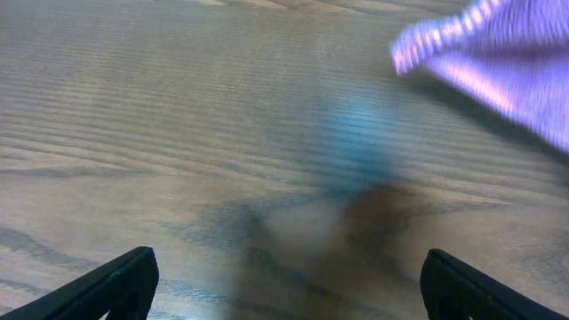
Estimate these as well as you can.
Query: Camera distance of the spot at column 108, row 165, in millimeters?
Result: 211 millimeters
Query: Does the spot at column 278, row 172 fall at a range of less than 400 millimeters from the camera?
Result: Yes
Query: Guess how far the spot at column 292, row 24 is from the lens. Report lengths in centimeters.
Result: 26.9 centimeters
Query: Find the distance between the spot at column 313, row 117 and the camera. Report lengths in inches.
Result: 8.9 inches
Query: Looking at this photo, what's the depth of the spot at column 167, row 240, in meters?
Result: 0.187 meters
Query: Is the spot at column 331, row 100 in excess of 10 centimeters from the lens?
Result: Yes
